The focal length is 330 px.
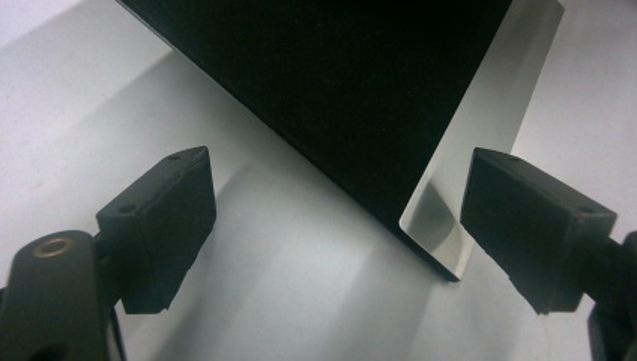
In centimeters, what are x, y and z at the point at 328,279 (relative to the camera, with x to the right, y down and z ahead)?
(0.3, 3.0, 9.9)

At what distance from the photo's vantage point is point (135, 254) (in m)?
0.06

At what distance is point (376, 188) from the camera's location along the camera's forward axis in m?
0.11

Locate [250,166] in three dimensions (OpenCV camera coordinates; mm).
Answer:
(-23, -5, 110)

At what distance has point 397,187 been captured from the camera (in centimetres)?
11.2

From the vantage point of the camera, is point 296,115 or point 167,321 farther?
point 296,115

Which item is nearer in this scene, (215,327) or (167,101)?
(215,327)

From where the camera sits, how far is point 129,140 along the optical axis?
0.350 feet

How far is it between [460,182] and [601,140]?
80mm

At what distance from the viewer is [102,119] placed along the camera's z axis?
0.11 meters

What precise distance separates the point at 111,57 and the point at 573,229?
14.8 centimetres

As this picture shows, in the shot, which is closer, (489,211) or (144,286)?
(144,286)

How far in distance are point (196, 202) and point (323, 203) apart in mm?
43

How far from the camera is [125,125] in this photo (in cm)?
10.9

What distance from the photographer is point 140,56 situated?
12.2 cm

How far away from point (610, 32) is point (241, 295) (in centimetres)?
23.7

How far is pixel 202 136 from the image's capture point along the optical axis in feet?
0.37
